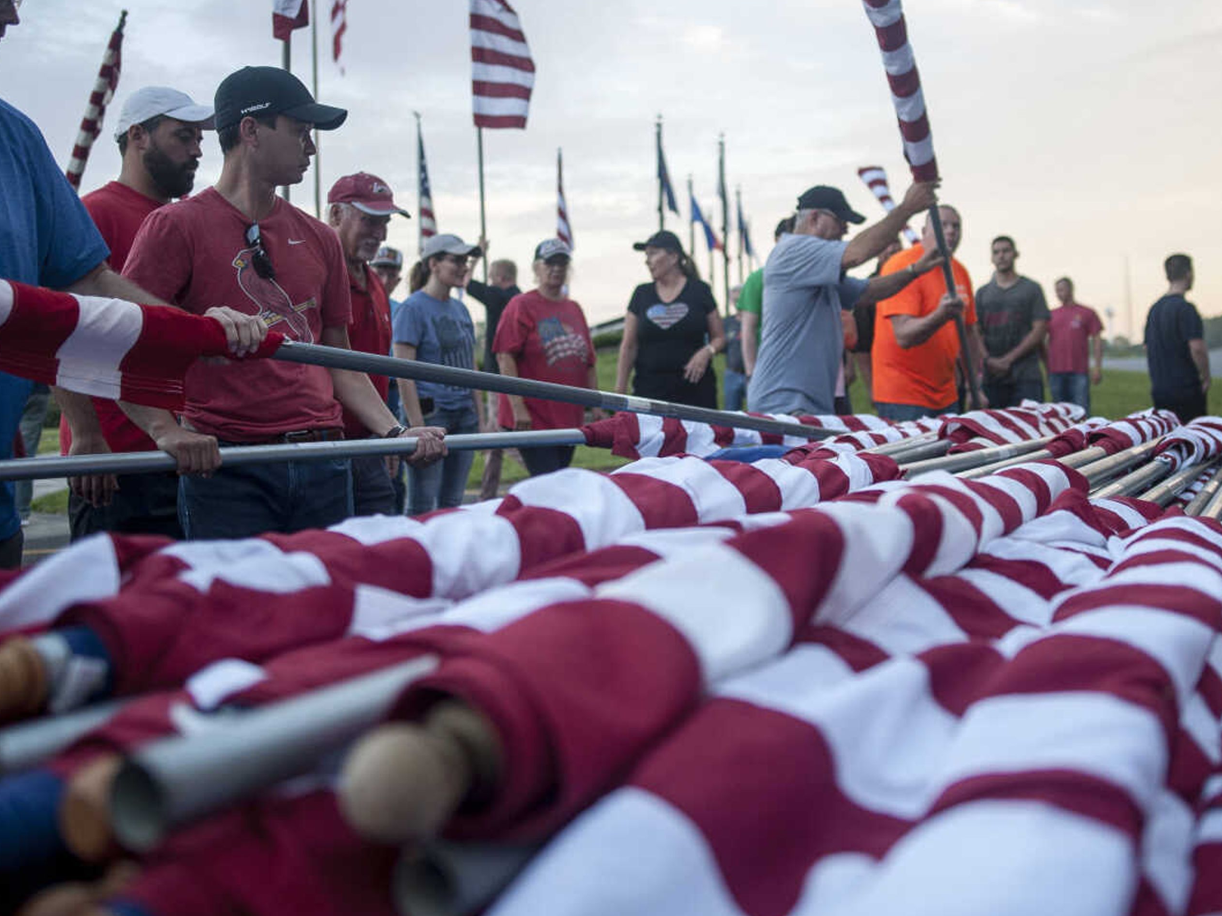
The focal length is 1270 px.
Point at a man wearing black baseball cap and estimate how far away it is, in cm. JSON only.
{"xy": [287, 299], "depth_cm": 289.3}
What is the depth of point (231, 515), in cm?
270.7
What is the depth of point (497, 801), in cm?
98.5
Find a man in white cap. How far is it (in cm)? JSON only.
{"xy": [117, 216], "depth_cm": 304.5}
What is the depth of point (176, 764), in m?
0.94
